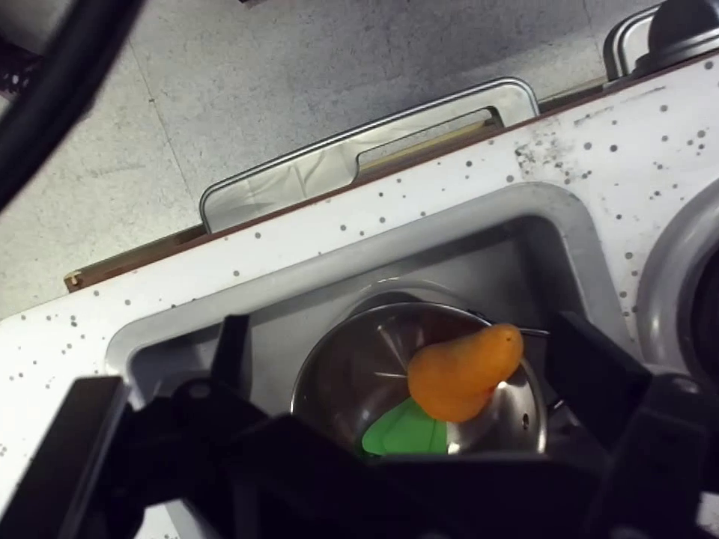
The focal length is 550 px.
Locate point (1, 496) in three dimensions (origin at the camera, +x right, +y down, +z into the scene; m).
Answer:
(-0.227, 0.145, 0.331)

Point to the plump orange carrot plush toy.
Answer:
(463, 374)

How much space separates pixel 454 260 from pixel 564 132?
9.2cm

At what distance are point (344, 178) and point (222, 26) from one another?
20.78 inches

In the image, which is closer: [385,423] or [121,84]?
[385,423]

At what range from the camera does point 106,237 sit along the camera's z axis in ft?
2.903

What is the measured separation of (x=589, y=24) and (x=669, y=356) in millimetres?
631

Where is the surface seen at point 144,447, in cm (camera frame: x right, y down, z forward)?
(-4.0, 3.3, 10.0)

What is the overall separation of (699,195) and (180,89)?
0.759m

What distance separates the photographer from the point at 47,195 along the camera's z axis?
2.864ft

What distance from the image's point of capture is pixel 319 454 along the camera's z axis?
0.088 metres

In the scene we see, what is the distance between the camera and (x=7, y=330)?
31.1 centimetres

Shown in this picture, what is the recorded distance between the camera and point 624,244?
0.260m

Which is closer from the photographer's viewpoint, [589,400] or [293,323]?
[589,400]

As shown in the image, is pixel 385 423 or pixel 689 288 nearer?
pixel 689 288

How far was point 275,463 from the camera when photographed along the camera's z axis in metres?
0.086

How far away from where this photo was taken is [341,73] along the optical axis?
0.805m

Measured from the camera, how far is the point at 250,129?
83.5 cm
